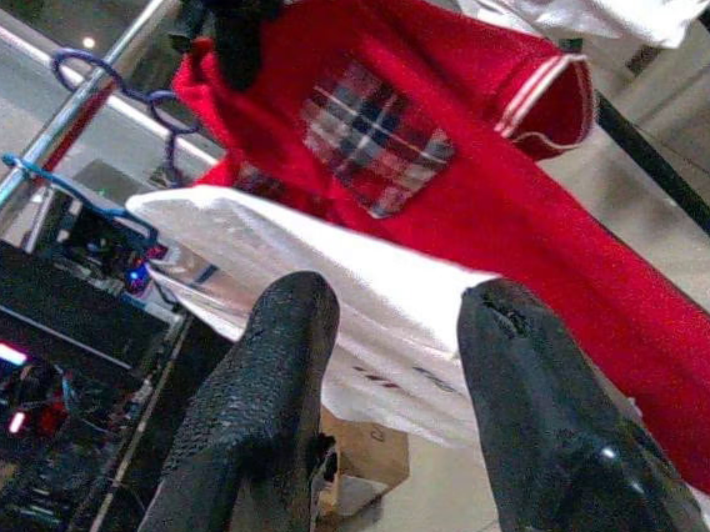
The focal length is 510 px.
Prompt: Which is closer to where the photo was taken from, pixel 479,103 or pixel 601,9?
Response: pixel 479,103

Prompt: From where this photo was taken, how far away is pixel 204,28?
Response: 12.0 in

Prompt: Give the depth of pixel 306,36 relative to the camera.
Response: 12.9 in

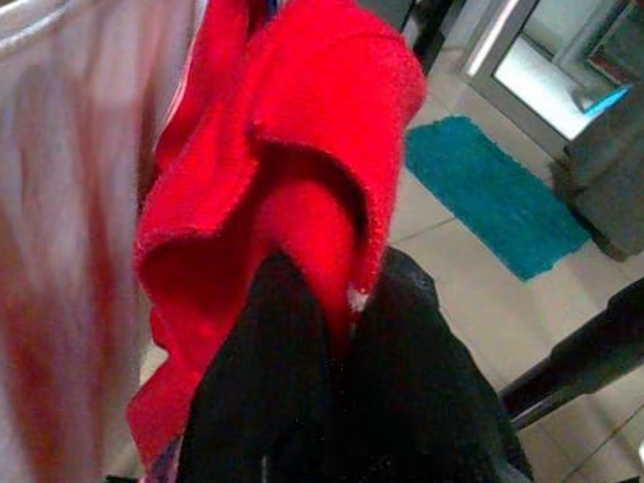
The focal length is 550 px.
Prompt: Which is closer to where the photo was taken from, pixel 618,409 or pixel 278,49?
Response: pixel 278,49

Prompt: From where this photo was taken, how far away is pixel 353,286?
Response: 2.9 in

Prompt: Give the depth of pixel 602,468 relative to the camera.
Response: 41.2 in

